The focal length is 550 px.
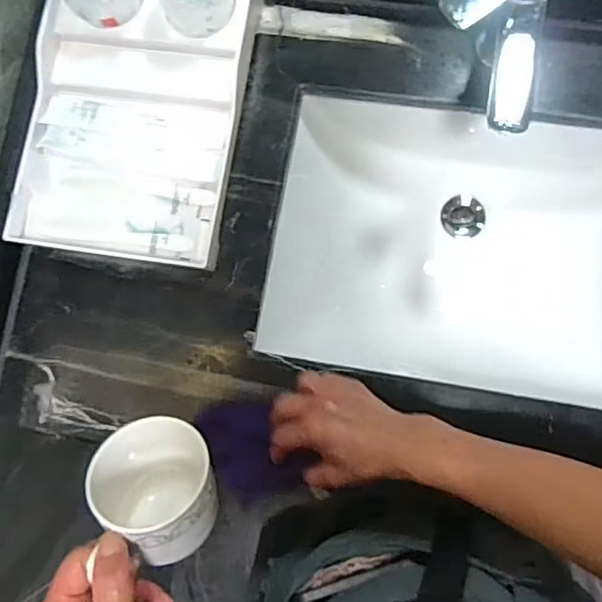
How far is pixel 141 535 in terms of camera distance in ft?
1.263

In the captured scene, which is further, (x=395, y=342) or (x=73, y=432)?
(x=395, y=342)

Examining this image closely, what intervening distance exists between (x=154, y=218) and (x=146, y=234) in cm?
1.9

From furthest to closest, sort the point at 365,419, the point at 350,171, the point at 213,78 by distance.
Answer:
the point at 350,171, the point at 213,78, the point at 365,419

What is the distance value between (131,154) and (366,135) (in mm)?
277

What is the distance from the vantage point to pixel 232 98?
1.842ft

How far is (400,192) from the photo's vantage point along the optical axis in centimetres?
70.3

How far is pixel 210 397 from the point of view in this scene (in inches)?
22.72

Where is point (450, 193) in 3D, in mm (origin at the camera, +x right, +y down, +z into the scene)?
(197, -142, 704)

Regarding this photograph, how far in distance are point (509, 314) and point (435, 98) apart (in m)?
0.291

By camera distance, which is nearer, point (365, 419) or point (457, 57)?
point (365, 419)

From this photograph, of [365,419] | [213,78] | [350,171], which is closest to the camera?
[365,419]

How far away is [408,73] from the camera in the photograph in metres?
0.589

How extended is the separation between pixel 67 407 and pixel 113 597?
29.6 centimetres

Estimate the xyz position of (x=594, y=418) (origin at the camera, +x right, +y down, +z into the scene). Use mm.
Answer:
(283, 113, 525)

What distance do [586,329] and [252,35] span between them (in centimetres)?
52.5

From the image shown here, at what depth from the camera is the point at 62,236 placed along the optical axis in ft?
1.975

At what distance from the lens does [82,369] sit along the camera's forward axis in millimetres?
607

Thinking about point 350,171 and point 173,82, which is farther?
point 350,171

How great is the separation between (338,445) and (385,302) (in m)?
0.273

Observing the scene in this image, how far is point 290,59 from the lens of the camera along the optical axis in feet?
1.962

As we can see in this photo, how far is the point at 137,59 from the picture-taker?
0.595m

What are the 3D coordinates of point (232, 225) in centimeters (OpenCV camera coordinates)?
(-7.2, -8.2, 59.3)
